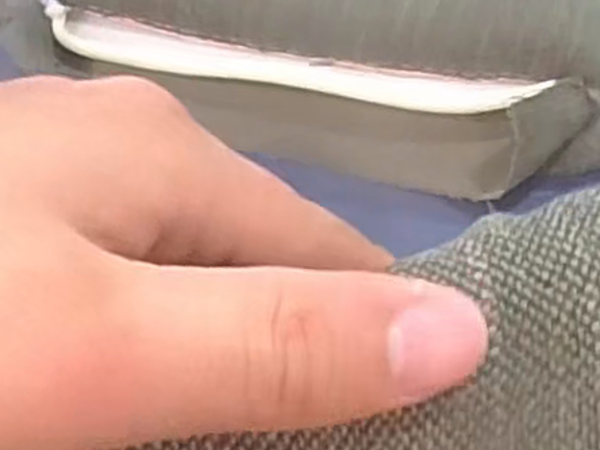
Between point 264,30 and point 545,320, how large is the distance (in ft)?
1.70

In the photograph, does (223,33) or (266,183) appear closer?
(266,183)

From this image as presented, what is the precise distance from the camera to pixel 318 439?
0.495 feet

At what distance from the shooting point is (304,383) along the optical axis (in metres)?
0.13

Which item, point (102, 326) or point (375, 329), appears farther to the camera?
point (375, 329)

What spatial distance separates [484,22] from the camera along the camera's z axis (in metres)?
0.60

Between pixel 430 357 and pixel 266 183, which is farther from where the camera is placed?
pixel 266 183

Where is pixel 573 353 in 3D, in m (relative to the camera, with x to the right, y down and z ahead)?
(0.046, 0.021, 0.152)

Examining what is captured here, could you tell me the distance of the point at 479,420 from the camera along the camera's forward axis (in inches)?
6.06

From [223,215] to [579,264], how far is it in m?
0.06

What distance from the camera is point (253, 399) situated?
128 millimetres

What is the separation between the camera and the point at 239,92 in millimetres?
703

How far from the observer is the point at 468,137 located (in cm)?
63.2

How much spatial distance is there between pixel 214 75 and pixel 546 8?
0.825 ft

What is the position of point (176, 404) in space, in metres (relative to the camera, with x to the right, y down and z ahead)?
(-0.016, 0.024, 0.123)

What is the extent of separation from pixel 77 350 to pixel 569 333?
8.1cm

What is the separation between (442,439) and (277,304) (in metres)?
0.04

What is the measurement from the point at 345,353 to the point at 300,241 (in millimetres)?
50

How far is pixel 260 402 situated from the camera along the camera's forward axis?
0.422ft

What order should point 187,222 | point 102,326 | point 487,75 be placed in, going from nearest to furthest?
point 102,326, point 187,222, point 487,75

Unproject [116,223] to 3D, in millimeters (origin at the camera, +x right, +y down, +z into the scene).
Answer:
(-28, 0, 141)

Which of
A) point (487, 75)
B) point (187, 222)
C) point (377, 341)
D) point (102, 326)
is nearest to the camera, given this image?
point (102, 326)

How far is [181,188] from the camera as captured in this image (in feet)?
0.51
